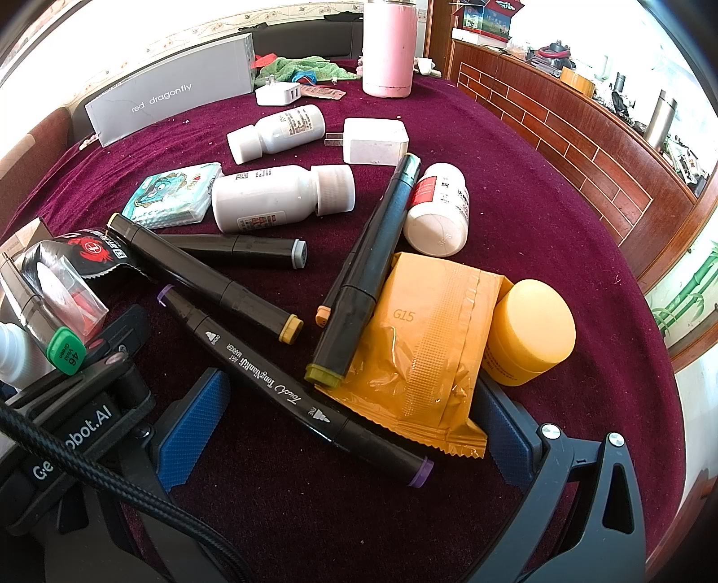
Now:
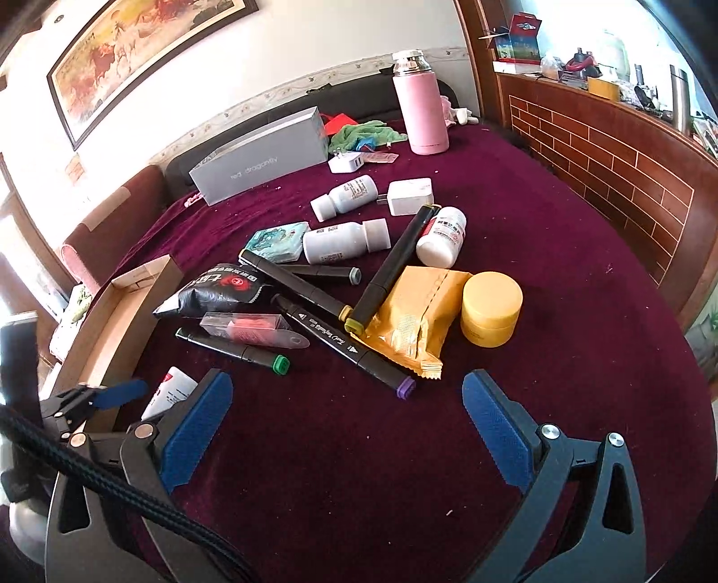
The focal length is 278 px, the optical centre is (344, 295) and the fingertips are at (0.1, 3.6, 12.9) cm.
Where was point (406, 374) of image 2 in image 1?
[422, 455]
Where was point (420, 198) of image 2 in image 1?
[392, 145]
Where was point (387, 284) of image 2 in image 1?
[375, 289]
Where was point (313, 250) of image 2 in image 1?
[229, 210]
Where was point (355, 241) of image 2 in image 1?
[299, 198]
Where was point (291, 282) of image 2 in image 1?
[186, 267]
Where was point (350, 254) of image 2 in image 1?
[288, 218]
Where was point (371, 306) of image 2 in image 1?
[353, 334]
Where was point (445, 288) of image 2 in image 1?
[483, 307]
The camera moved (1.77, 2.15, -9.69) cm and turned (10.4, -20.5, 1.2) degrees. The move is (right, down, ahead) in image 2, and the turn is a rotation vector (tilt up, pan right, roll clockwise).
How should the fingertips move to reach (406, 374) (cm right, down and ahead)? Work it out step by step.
Same point in image 1: (422, 455)
Lens distortion: large, but it mostly cancels out here
With the camera's turn undone = (422, 455) rotated by (-10.4, 20.5, -1.2) degrees = (578, 575)
Disparity in y = 575 − 374 = 201 px
Pixels from centre = 575 − 295 = 280 px
Depth = (focal length × move down − pixels from centre × move ahead) / disparity = (278 × 2.15 − 280 × (-9.69)) / 201 = (597.7 − (-2713.2)) / 201 = 3310.9 / 201 = 16.5 cm
Right of the camera ≈ 3.9 cm
Down from the camera ≈ 5.0 cm
Offset = (right, down, depth) − fingertips = (3.9, 5.0, 16.5) − (0.1, 3.6, 12.9) = (3.8, 1.4, 3.6) cm
Between the fingers? no
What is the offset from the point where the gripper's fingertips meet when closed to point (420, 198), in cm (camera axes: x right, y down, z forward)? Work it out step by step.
Same point in image 1: (392, 145)
Lens distortion: large, but it mostly cancels out here
With the camera's turn undone = (392, 145) rotated by (-10.4, 20.5, -1.2) degrees = (494, 189)
Disparity in x = 494 − 420 = 74 px
Pixels from centre = 494 − 344 = 150 px
Depth = (focal length × move right − pixels from centre × move ahead) / disparity = (278 × 1.77 − 150 × (-9.69)) / 74 = (492.06 − (-1453.5)) / 74 = 1945.56 / 74 = 26.3 cm
Right of the camera ≈ 7.7 cm
Down from the camera ≈ -9.8 cm
Offset = (right, down, depth) − fingertips = (7.7, -9.8, 26.3) − (0.1, 3.6, 12.9) = (7.6, -13.4, 13.4) cm
Between the fingers? no
